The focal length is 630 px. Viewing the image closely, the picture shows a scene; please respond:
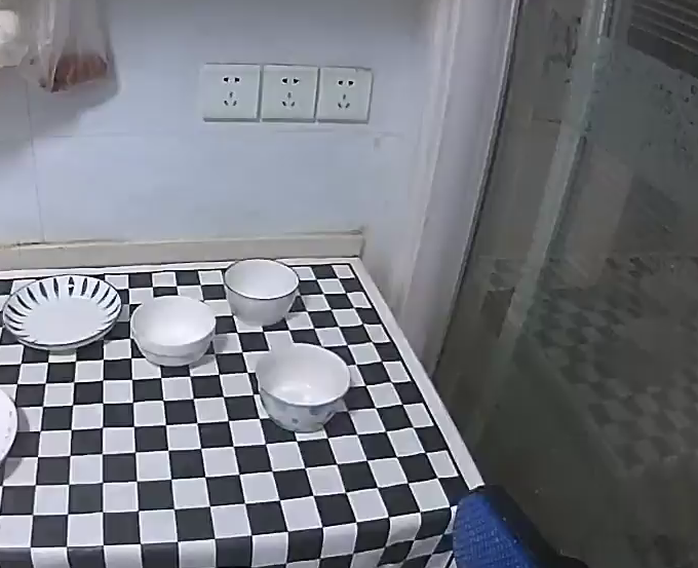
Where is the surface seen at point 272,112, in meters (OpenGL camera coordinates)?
(-0.142, 0.338, -1.217)

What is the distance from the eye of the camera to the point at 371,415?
3.260ft

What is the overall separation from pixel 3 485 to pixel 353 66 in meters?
0.982

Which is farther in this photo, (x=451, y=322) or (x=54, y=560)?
(x=451, y=322)

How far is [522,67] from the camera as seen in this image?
1154 millimetres

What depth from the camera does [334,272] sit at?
4.299ft

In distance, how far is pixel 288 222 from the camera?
4.443ft

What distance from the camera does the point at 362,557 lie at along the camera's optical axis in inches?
33.09

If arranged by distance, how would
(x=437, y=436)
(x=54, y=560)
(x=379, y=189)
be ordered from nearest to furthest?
(x=54, y=560) → (x=437, y=436) → (x=379, y=189)

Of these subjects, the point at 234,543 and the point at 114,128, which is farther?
the point at 114,128

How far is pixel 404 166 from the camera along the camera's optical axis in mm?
1370

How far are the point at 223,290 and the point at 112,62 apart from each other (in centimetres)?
48.3

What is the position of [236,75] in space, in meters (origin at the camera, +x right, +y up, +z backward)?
(-0.201, 0.399, -1.154)

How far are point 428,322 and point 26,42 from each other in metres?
1.041

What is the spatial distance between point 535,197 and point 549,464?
1.586ft

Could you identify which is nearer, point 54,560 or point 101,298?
point 54,560

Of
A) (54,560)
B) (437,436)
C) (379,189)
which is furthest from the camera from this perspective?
(379,189)

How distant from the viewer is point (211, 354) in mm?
1040

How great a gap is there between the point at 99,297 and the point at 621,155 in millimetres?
937

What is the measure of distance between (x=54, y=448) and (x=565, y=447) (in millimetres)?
840

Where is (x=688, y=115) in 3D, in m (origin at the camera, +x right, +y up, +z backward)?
(0.486, 0.228, -0.773)

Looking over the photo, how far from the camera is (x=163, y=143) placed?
46.34 inches

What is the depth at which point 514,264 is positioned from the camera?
1.235 meters
